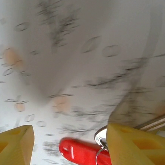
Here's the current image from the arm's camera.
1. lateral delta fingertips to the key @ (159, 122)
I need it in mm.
50mm right
